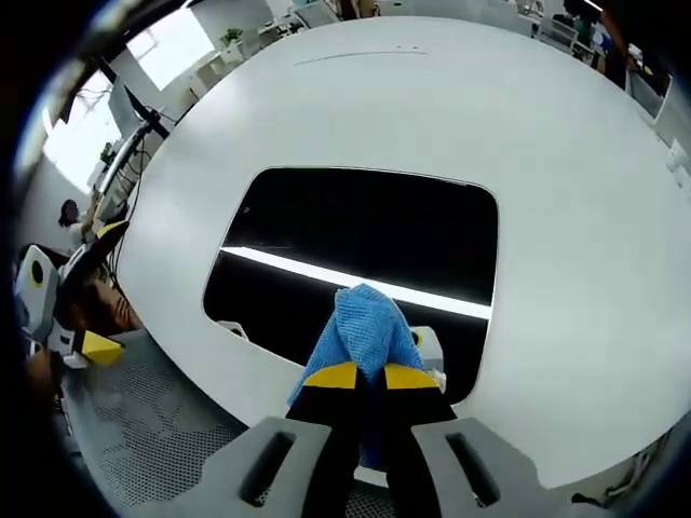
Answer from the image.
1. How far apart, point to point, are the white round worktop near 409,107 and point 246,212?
219mm
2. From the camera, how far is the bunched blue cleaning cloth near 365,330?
100mm
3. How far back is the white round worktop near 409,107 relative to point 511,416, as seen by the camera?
119mm
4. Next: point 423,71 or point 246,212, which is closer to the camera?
Point 246,212
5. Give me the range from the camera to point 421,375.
90mm
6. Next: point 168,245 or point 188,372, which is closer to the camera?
Point 188,372
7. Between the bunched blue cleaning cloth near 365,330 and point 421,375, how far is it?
33mm
